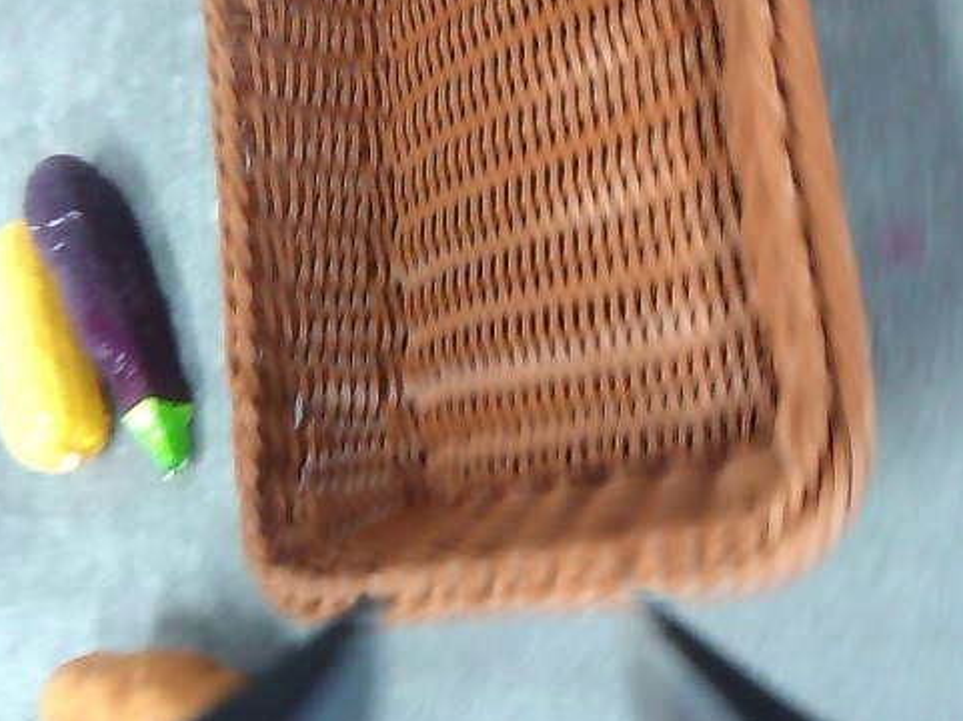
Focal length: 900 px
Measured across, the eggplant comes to 1.5 inches.
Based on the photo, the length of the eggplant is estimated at 5.9 inches.
